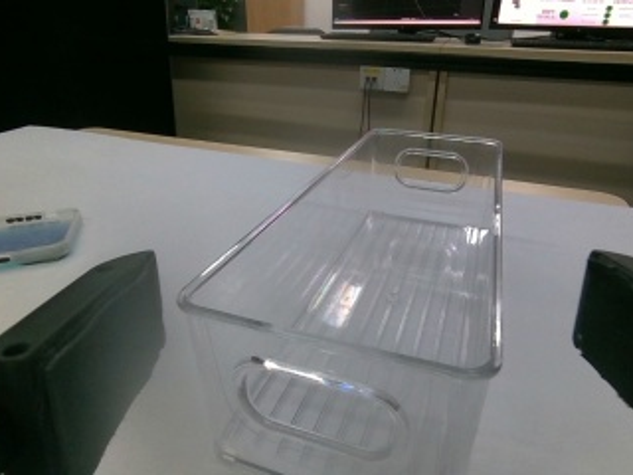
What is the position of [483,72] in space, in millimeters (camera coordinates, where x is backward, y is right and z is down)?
(-1272, 504, -497)

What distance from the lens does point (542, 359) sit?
0.708 ft

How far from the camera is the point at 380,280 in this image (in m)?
0.280

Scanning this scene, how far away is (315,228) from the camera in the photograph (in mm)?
245

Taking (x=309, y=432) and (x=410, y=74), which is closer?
(x=309, y=432)

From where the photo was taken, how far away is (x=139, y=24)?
1.269 meters

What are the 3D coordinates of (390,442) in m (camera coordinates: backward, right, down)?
(-0.132, 0.023, 0.063)

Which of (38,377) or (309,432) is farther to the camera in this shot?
(309,432)

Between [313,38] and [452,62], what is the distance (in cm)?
51.7

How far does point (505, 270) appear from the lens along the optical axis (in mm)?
291

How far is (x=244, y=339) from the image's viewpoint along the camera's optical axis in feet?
0.434

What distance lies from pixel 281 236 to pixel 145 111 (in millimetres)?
1341

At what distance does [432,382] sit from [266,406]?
0.074 metres

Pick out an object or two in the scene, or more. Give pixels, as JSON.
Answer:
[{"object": "clear bin", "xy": [376, 287]}]

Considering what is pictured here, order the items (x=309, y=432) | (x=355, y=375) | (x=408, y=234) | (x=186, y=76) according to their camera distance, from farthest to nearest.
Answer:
(x=186, y=76)
(x=408, y=234)
(x=309, y=432)
(x=355, y=375)

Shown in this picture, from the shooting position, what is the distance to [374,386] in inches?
4.79

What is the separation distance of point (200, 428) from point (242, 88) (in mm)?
1590

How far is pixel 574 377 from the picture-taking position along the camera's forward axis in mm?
205
